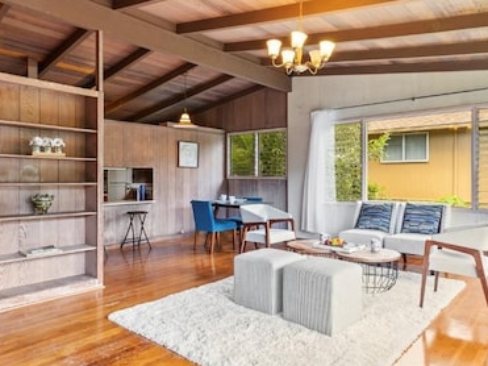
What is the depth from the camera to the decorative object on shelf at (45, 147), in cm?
393.2
